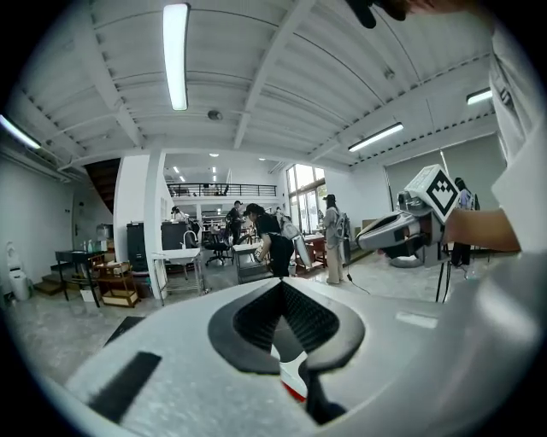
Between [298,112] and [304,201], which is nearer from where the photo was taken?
[298,112]

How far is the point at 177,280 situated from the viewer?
1814 millimetres

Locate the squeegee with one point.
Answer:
[291,381]

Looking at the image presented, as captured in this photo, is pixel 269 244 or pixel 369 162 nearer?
pixel 269 244

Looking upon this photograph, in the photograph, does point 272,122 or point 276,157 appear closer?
point 272,122

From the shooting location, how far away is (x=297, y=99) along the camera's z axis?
1478 millimetres

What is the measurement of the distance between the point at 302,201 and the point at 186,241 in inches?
161.72

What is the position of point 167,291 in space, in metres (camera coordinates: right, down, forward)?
(-2.007, 1.377, 1.757)

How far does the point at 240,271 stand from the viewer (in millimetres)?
2231

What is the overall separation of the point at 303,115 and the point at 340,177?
3.220 m

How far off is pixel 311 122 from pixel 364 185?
291.3 centimetres

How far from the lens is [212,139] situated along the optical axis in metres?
2.155

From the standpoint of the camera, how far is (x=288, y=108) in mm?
1662

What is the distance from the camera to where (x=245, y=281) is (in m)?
2.206

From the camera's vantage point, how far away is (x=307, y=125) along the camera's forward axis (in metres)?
2.085

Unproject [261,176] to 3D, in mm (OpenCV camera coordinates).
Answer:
(-594, -1585, 4885)

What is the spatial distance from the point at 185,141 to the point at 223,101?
1.125m

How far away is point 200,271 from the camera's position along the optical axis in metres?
2.071
